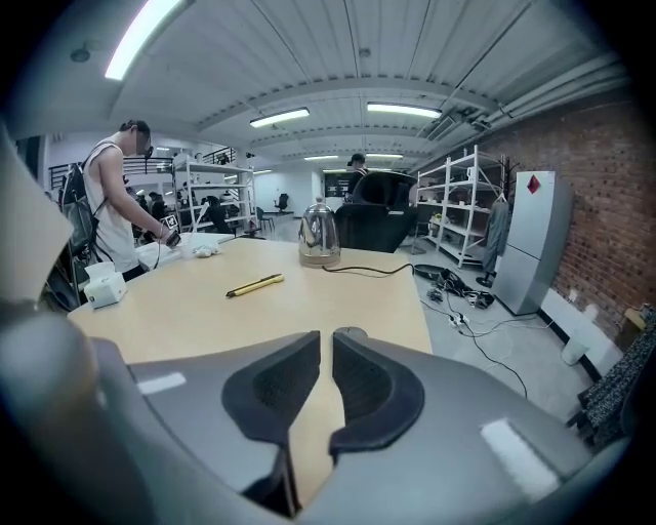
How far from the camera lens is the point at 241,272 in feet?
1.613

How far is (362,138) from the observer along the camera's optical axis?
12.249 ft

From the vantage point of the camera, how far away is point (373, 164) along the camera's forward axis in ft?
15.096

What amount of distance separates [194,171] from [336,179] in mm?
3921

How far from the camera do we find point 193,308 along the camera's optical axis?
0.299 m

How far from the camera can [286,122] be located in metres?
2.912

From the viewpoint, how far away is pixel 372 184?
611 mm

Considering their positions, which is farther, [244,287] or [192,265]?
[192,265]

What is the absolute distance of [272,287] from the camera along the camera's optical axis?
0.408 meters

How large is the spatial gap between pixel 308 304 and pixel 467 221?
3710mm

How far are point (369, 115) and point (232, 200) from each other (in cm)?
383.4

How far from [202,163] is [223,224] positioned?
1939 millimetres

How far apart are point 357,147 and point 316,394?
5.798 m

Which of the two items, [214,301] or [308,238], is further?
[308,238]

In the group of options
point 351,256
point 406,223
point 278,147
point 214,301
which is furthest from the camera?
point 278,147

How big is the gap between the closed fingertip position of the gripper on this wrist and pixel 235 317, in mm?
276

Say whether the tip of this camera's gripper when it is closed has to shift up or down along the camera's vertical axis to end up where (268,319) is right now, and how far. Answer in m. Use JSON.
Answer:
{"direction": "down", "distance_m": 0.075}

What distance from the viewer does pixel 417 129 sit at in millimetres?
2892

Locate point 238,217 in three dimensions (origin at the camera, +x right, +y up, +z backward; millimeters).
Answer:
(-2411, 1055, -3774)

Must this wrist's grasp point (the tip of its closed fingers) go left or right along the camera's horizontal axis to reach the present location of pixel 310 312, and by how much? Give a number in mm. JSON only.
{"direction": "left", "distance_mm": 31}

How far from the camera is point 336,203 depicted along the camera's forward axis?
2.430 metres

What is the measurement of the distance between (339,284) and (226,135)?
4.864 meters

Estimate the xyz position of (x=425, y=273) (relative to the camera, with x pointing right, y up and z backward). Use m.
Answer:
(1.341, -0.222, -1.912)

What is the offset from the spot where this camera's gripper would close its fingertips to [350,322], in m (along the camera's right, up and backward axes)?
(0.051, -0.077, -0.185)

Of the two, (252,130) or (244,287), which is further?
(252,130)

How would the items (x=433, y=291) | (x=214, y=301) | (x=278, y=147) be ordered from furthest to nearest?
(x=278, y=147)
(x=433, y=291)
(x=214, y=301)

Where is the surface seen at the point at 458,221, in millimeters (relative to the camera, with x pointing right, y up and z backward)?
(2915, 782, -2812)
